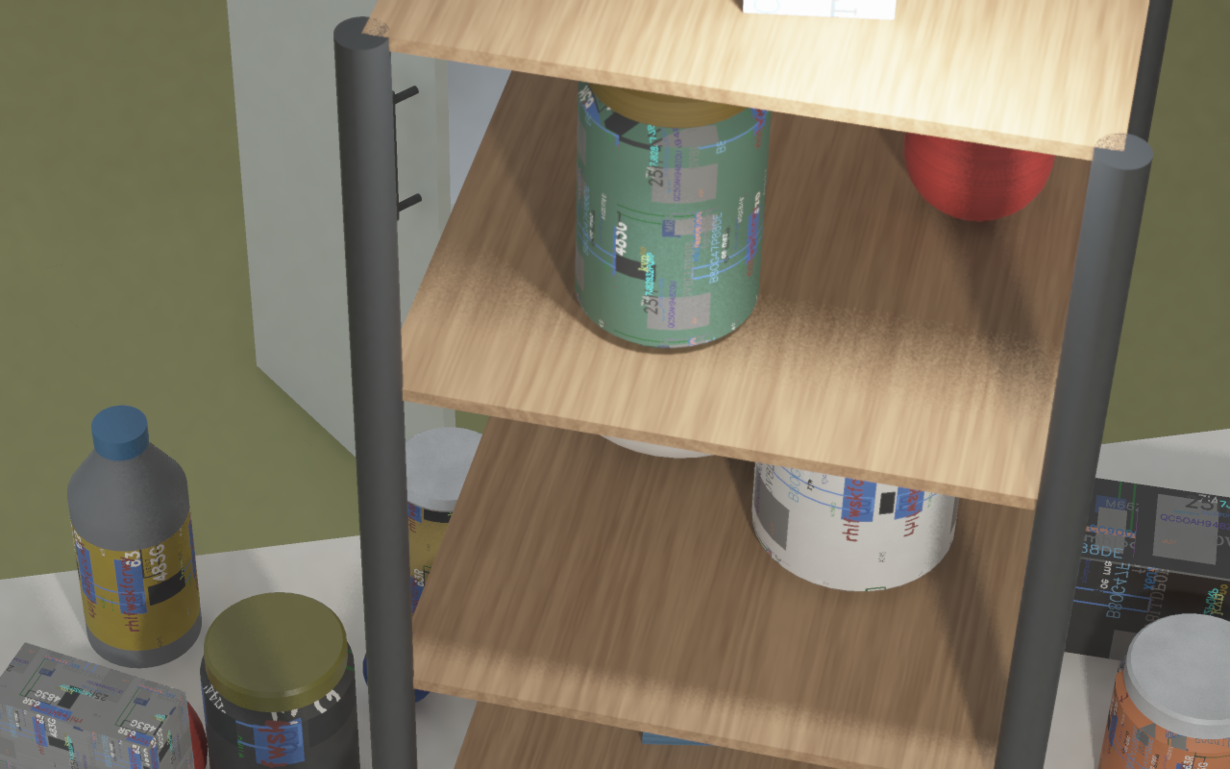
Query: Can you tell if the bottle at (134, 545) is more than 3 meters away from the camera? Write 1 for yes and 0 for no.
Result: 0
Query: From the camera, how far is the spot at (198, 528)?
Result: 3.1 meters.
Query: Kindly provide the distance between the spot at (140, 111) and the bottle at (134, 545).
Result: 2.0 meters.
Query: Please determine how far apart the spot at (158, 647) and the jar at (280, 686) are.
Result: 0.2 meters.
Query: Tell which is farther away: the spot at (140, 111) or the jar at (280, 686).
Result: The spot at (140, 111).
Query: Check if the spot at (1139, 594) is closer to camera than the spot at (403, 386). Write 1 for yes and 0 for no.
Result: 0
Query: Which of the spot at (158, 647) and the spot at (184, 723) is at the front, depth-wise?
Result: The spot at (184, 723).
